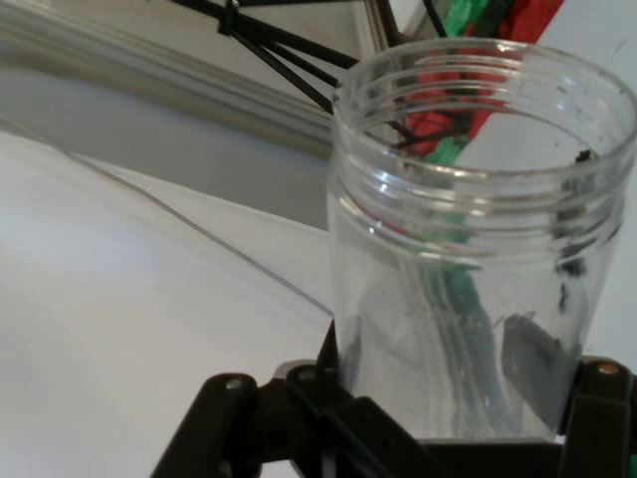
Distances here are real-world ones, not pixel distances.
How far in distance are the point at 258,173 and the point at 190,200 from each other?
7.37 inches

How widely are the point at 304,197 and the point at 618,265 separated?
0.663 meters

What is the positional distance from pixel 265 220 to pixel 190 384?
1.198ft

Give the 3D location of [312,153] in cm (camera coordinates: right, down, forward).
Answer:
(-1.3, -18.2, 126.9)

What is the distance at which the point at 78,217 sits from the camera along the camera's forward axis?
881mm

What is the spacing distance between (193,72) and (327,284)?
0.528 m

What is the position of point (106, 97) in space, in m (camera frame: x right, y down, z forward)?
(-0.390, -0.264, 1.117)

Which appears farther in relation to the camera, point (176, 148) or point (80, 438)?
point (176, 148)

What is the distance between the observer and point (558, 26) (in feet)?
2.648

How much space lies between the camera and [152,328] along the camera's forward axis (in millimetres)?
800

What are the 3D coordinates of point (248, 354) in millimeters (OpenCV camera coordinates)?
(-96, 157, 830)

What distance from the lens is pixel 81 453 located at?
0.662 m

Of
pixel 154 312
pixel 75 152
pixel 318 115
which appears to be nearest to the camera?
pixel 154 312

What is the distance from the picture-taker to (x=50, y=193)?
893 mm

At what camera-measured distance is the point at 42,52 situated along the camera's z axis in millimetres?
1095

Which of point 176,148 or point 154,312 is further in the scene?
point 176,148

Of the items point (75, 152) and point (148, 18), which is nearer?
point (75, 152)

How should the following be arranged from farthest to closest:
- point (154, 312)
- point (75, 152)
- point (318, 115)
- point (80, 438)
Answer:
point (318, 115) > point (75, 152) > point (154, 312) > point (80, 438)

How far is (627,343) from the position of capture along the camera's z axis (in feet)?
1.800

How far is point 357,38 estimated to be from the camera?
6.478 feet

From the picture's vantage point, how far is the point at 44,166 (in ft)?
3.049

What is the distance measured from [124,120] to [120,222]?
0.895ft

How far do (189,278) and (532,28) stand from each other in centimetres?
67.0
